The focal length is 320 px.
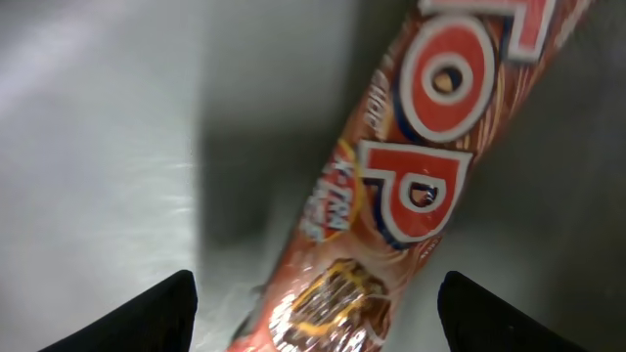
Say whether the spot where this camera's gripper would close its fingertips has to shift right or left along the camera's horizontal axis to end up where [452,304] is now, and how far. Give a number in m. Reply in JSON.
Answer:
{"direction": "right", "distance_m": 0.038}

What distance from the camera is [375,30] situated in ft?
0.322

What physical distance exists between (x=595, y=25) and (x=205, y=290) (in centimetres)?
15.4

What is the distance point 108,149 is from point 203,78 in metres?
0.038

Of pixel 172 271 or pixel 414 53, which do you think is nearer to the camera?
pixel 414 53

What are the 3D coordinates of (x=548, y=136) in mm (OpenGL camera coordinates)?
(78, 13, -105)

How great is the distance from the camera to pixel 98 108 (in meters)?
0.096

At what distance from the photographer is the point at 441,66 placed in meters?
0.083

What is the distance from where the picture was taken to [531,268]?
0.115 m

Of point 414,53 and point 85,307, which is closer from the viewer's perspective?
point 414,53

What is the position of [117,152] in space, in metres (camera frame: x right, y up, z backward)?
(-0.062, 0.008, -0.100)

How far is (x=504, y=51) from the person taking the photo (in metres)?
0.083

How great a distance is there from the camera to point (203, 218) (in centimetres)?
10.6

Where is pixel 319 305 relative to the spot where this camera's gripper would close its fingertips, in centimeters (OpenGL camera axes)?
(0.2, -0.4, 0.2)

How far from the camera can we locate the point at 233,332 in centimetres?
11.5

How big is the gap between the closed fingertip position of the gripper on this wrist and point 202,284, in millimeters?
41

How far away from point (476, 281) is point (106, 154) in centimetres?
13.4

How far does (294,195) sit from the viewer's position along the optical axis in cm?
10.6

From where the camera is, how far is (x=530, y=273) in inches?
4.53

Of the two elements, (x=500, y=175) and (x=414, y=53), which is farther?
(x=500, y=175)

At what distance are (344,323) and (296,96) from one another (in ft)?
0.231

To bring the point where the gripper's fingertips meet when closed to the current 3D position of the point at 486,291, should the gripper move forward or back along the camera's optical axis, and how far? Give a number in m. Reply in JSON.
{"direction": "back", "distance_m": 0.019}

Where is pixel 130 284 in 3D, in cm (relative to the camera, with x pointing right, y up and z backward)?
(-6.3, -3.7, -10.8)

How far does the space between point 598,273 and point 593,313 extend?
1.7cm
